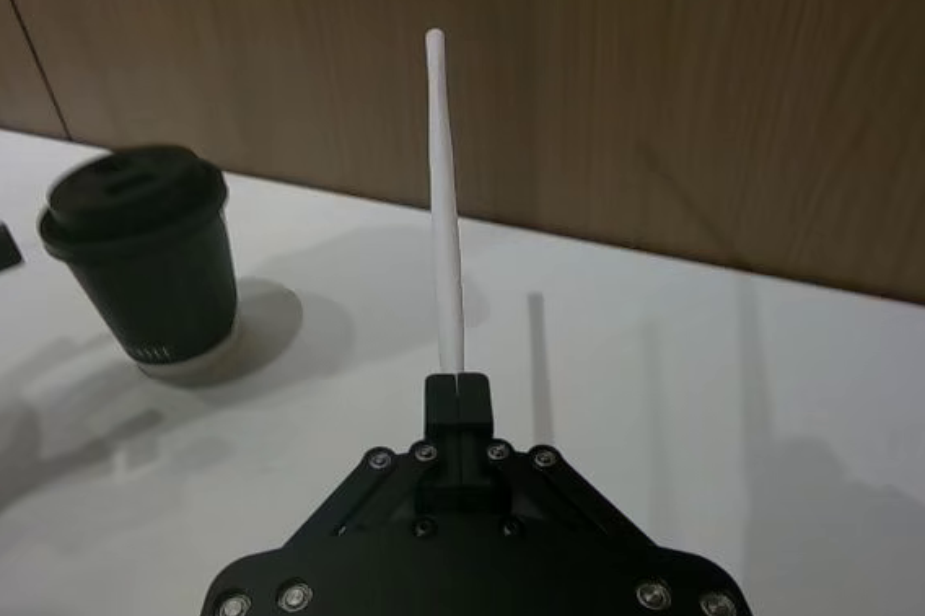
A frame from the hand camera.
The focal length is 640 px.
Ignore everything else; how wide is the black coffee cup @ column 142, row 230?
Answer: 112 mm
